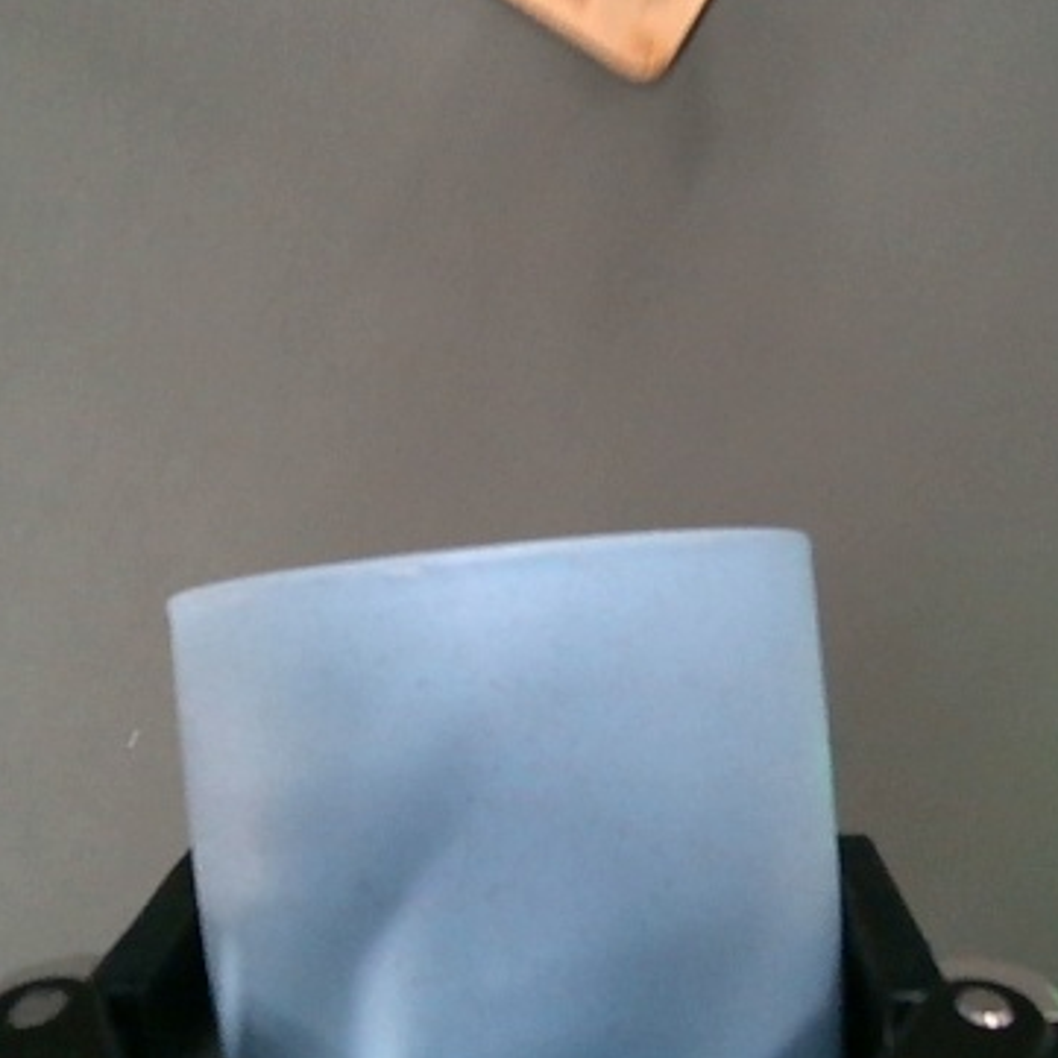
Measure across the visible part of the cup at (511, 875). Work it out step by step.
True span ~ 6.7 cm
Edge pixels: (200, 903), (834, 847)
Span in the image = sqrt((834 - 200)**2 + (903 - 847)**2) = 636 px
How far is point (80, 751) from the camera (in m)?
0.570
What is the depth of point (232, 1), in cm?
47.7
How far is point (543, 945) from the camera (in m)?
0.102
